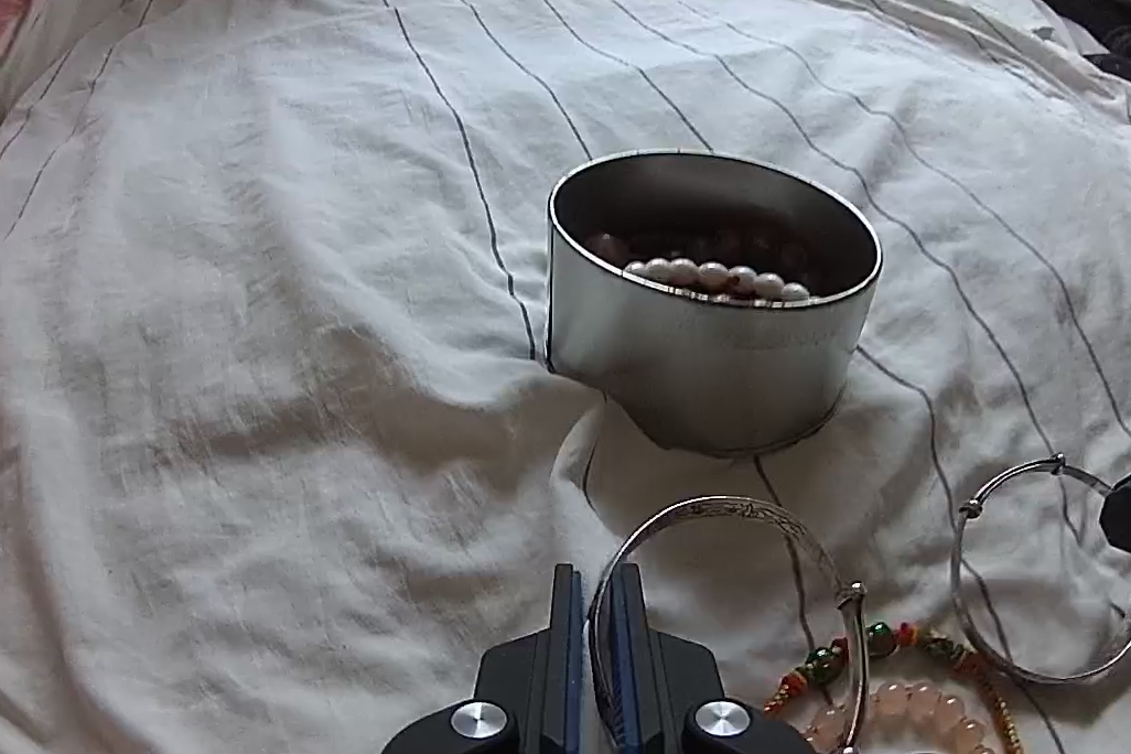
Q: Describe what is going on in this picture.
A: A gripper is holding a silver bangle above a rumpled, striped cloth. An open metal container with beaded jewellery inside stands further back, and more bracelets lie at the lower right.
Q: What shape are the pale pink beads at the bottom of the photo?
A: The pale pink beads are round.
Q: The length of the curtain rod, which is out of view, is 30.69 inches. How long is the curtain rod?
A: The curtain rod is 30.69 inches long.
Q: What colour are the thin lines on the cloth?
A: Dark grey
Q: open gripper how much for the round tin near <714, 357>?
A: 0.086 m
